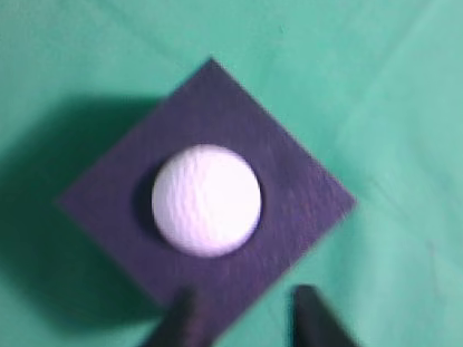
**Is the ball small enough across to fit a 0.8 in opening?
Options: No | Yes**
No

